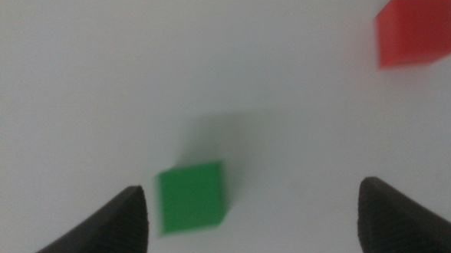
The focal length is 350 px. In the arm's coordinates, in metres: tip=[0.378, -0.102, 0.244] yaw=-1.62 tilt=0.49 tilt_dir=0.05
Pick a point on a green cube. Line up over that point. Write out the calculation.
Green cube: at (189, 184)
Where the gripper would land: (266, 172)
Error right in the picture ≈ -0.063 m
Error up in the picture ≈ -0.005 m
Picture right, in the arm's axes = (cos(yaw), sin(yaw)) = (cos(-1.62), sin(-1.62)) = (-0.049, -0.999)
Picture up, in the arm's axes = (-sin(yaw), cos(yaw)) = (0.999, -0.049)
Move = error right · picture right + error up · picture up = -0.063 · (-0.049, -0.999) + (-0.005) · (0.999, -0.049) = (-0.002, 0.063) m
Target = tip + move = (0.378, -0.102) + (-0.002, 0.063) = (0.376, -0.039) m
Length of the move = √((-0.002)² + 0.063²) = 0.063 m
Already lined up (within 0.02 m)? 0.063 ≥ 0.02, so no
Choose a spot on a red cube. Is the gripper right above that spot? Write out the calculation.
Red cube: at (416, 18)
Where the gripper would land: (266, 172)
Error right in the picture ≈ 0.130 m
Error up in the picture ≈ 0.124 m
Picture right, in the arm's axes = (cos(yaw), sin(yaw)) = (cos(-1.62), sin(-1.62)) = (-0.049, -0.999)
Picture up, in the arm's axes = (-sin(yaw), cos(yaw)) = (0.999, -0.049)
Move = error right · picture right + error up · picture up = 0.130 · (-0.049, -0.999) + 0.124 · (0.999, -0.049) = (0.118, -0.136) m
Target = tip + move = (0.378, -0.102) + (0.118, -0.136) = (0.496, -0.238) m
Length of the move = √(0.118² + (-0.136)²) = 0.180 m
Lined up (within 0.02 m)? 0.180 ≥ 0.02, so no
